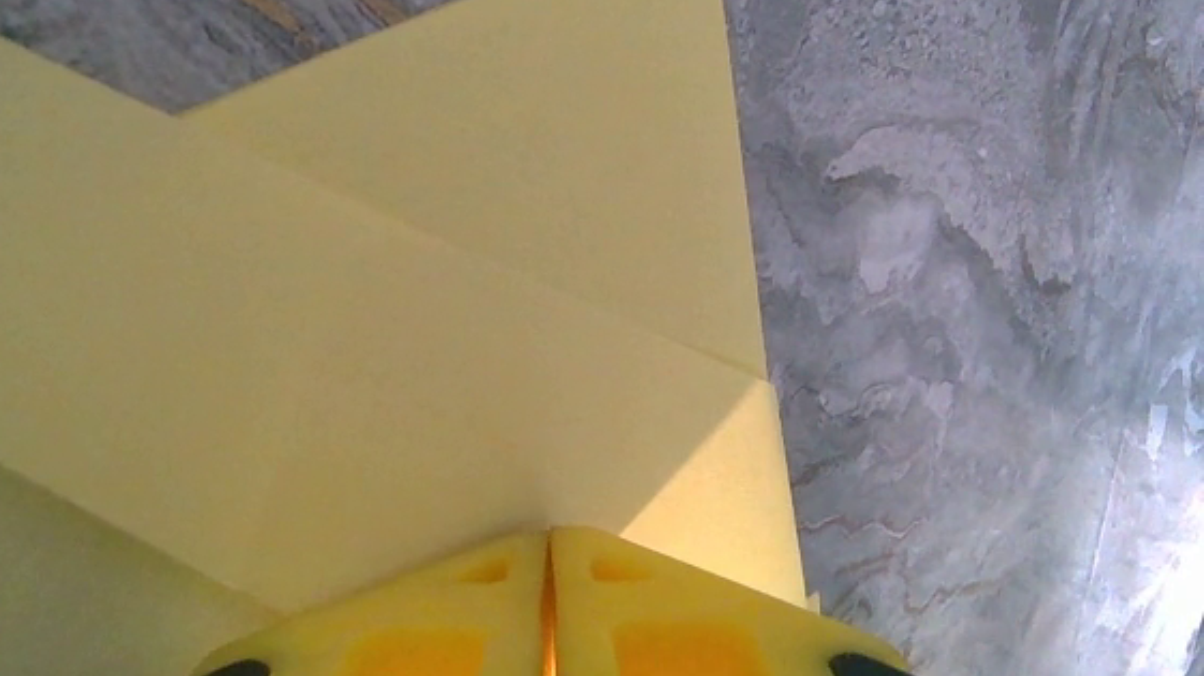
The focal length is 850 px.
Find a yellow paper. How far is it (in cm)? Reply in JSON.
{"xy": [310, 395], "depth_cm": 6.9}
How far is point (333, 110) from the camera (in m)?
0.07
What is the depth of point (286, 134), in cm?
6.4
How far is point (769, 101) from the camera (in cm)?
10.5
